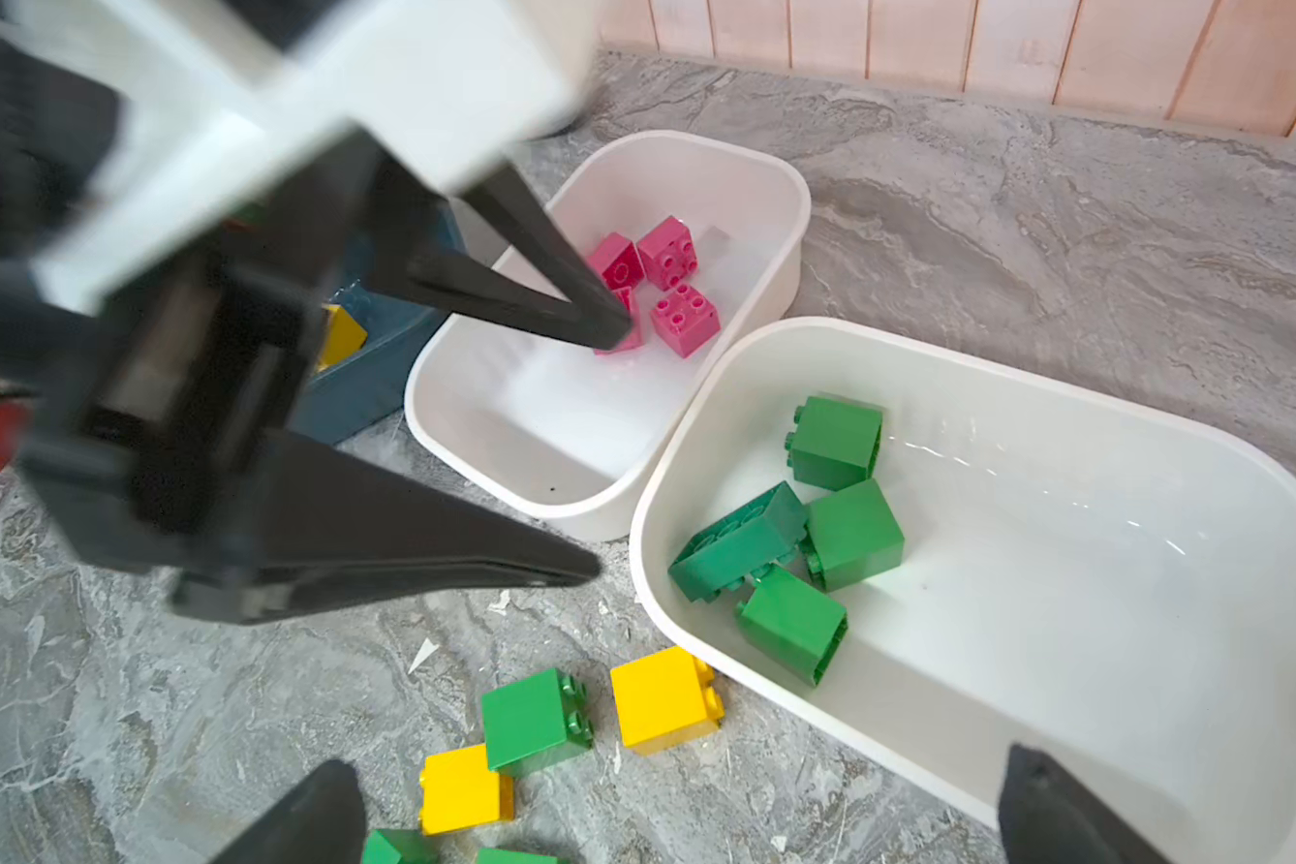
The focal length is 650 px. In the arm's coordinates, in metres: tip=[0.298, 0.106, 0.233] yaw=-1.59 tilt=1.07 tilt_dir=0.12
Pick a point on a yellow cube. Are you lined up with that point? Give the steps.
Yellow cube: at (668, 702)
Going straight down, the gripper lands at: (790, 847)
Gap right in the picture: about -0.046 m
Gap up in the picture: about 0.051 m
Picture right, in the arm's axes = (cos(yaw), sin(yaw)) = (cos(-1.59), sin(-1.59)) = (-0.019, -1.000)
Picture up, in the arm's axes = (-sin(yaw), cos(yaw)) = (1.000, -0.019)
Move = gap right * picture right + gap up * picture up = -0.046 * (-0.019, -1.000) + 0.051 * (1.000, -0.019) = (0.052, 0.045) m
Target = tip + move = (0.298, 0.106) + (0.052, 0.045) = (0.350, 0.151) m
Length of the move = sqrt(0.052^2 + 0.045^2) = 0.069 m
Lined up (within 0.02 m)? 0.069 >= 0.02, so no
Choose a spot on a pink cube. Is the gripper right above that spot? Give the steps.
Pink cube: at (688, 323)
Going straight down, the gripper lands at: (790, 847)
Gap right in the picture: about -0.034 m
Gap up in the picture: about 0.255 m
Picture right, in the arm's axes = (cos(yaw), sin(yaw)) = (cos(-1.59), sin(-1.59)) = (-0.019, -1.000)
Picture up, in the arm's axes = (-sin(yaw), cos(yaw)) = (1.000, -0.019)
Move = gap right * picture right + gap up * picture up = -0.034 * (-0.019, -1.000) + 0.255 * (1.000, -0.019) = (0.256, 0.029) m
Target = tip + move = (0.298, 0.106) + (0.256, 0.029) = (0.554, 0.135) m
Length of the move = sqrt(0.256^2 + 0.029^2) = 0.258 m
Lined up (within 0.02 m)? 0.258 >= 0.02, so no
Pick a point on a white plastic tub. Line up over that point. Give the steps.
White plastic tub: at (1107, 613)
Going straight down, the gripper lands at: (790, 847)
Gap right in the picture: about 0.146 m
Gap up in the picture: about 0.080 m
Picture right, in the arm's axes = (cos(yaw), sin(yaw)) = (cos(-1.59), sin(-1.59)) = (-0.019, -1.000)
Picture up, in the arm's axes = (-sin(yaw), cos(yaw)) = (1.000, -0.019)
Move = gap right * picture right + gap up * picture up = 0.146 * (-0.019, -1.000) + 0.080 * (1.000, -0.019) = (0.077, -0.148) m
Target = tip + move = (0.298, 0.106) + (0.077, -0.148) = (0.375, -0.042) m
Length of the move = sqrt(0.077^2 + (-0.148)^2) = 0.167 m
Lined up before moving (within 0.02 m)? 0.167 >= 0.02, so no
